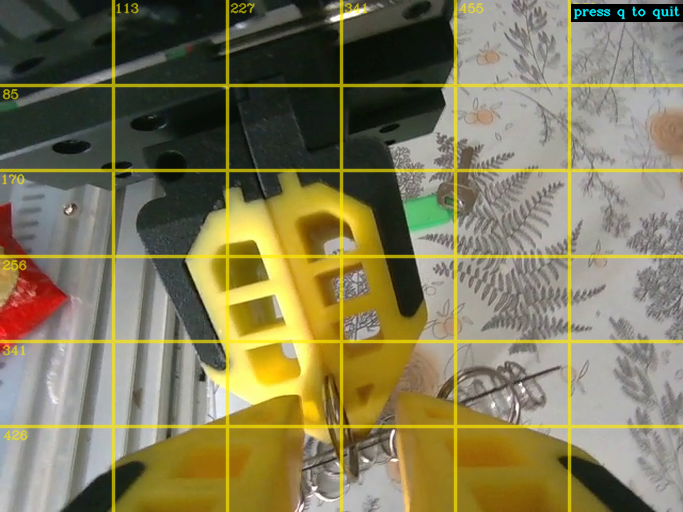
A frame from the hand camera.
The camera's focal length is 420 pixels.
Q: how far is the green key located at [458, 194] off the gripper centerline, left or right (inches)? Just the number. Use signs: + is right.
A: +2.9
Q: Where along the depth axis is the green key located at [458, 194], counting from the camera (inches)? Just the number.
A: 10.7
